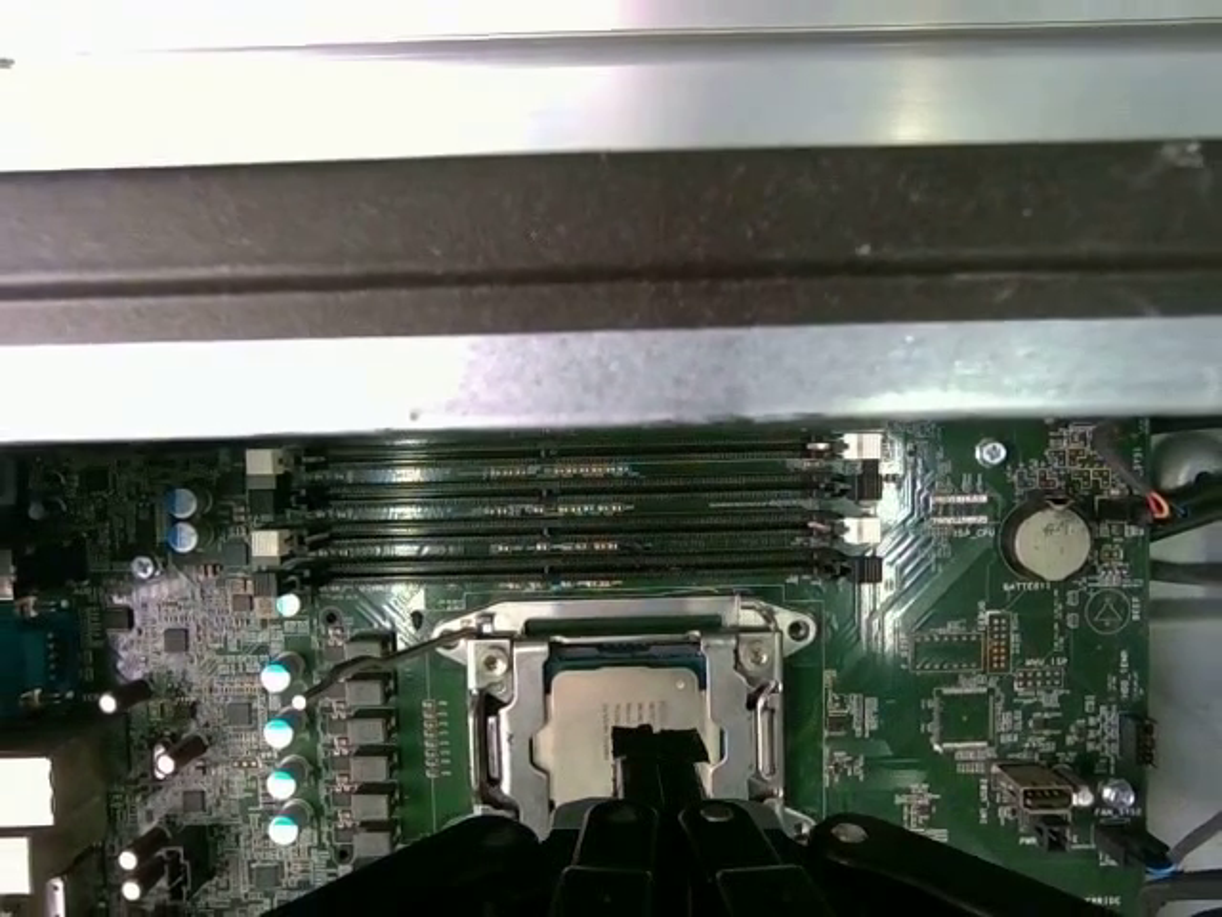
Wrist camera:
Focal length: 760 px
Input: Give me the width of the coin battery at <1049, 541>, please. Answer in mm. No need to be exact. Format: JSON
Output: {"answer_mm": 23}
Input: camera to the coin battery at <1049, 541> distance pls
Answer in mm. No need to be exact. Format: JSON
Output: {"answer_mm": 196}
Input: Work out how far the cpu cover at <631, 633> is from the camera's viewpoint. Answer in mm. No need to be exact. Format: JSON
Output: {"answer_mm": 202}
